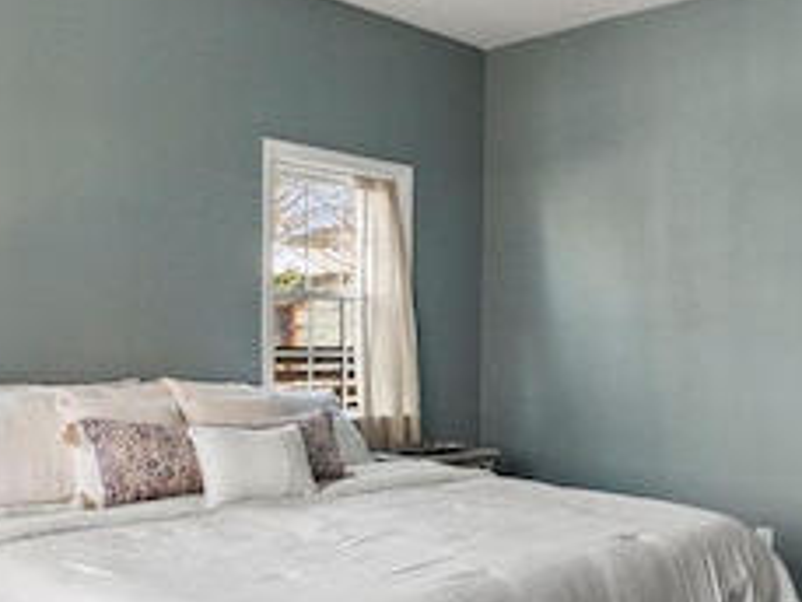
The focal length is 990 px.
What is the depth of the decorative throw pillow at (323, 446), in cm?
362.5
